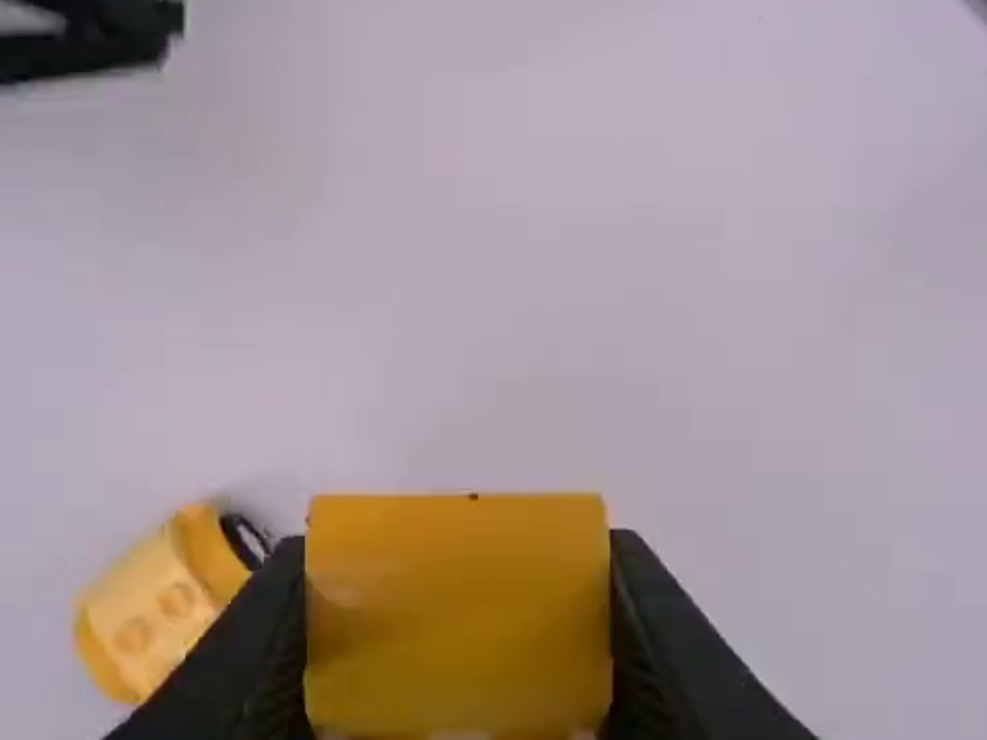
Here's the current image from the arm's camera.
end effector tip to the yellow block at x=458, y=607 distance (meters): 0.013
